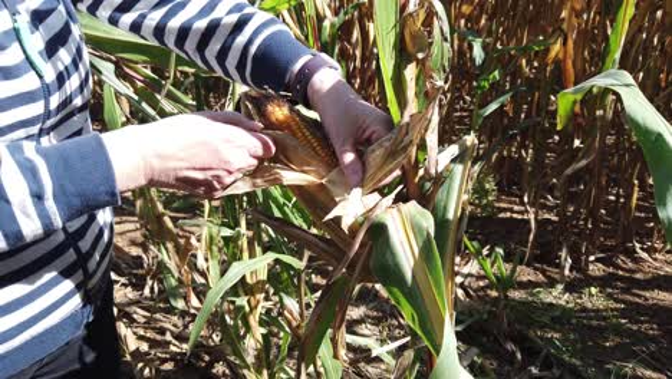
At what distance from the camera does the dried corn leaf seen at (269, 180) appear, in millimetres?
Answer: 1445 mm
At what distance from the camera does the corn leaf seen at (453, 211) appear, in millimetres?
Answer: 1474 mm
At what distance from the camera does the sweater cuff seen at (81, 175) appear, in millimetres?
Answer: 1252 mm
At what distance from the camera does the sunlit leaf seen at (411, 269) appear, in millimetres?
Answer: 1368 mm
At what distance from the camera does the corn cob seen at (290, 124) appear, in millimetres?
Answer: 1483 mm
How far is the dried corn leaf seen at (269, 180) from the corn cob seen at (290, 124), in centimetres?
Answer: 7.7 cm
